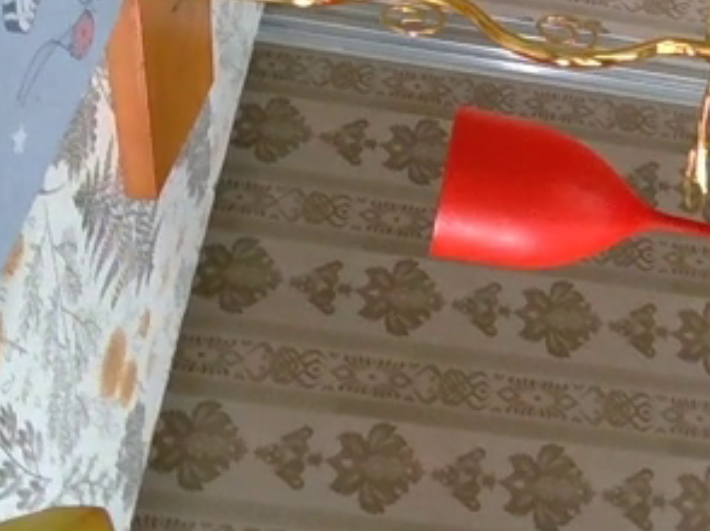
Query: How far back from the lens is the spot at column 643, row 479? Use millimetres. Number only.
Result: 731
Query: Is the spot at column 667, row 191 more than 550 millimetres from where the picture was taken?
Result: yes
Query: Find the depth of the spot at column 380, row 179. Use millimetres. Number only.
Result: 835
Query: Is it more than 2000 millimetres from the camera to the spot at column 397, row 305?
Result: no
